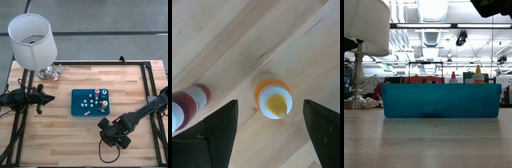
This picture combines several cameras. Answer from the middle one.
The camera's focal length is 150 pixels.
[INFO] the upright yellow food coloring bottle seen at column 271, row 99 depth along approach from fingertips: 1 cm
